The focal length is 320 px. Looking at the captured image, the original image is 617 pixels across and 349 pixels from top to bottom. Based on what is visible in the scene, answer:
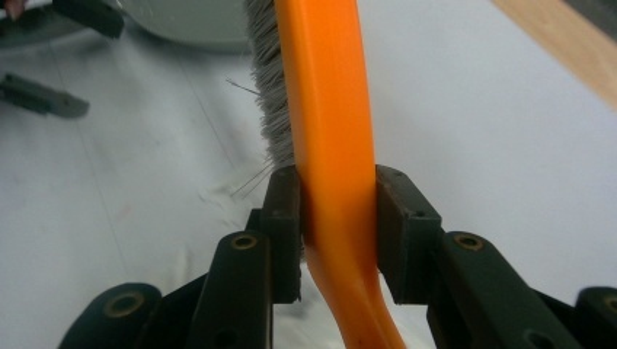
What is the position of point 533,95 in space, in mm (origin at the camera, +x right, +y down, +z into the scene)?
(192, -67, 267)

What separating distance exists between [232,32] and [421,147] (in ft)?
0.639

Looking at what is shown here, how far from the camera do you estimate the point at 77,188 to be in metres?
0.226

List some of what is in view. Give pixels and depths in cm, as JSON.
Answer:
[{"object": "brush", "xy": [328, 109], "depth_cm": 8.7}]

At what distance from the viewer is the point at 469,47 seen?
28.6 cm

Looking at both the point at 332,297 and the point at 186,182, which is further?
the point at 186,182

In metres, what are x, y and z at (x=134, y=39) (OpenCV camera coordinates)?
(-0.155, -0.120, 0.280)

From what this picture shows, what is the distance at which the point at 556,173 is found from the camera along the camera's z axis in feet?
0.783

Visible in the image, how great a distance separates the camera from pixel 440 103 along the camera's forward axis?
26.1 centimetres

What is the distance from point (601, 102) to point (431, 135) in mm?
155

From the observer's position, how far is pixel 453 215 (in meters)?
0.223

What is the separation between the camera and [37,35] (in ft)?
0.761

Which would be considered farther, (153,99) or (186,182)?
(153,99)

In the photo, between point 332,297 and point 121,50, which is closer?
point 332,297

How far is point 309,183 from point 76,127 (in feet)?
0.793

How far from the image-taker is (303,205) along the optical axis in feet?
0.313

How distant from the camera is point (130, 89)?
0.855ft

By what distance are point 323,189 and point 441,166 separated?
0.178m
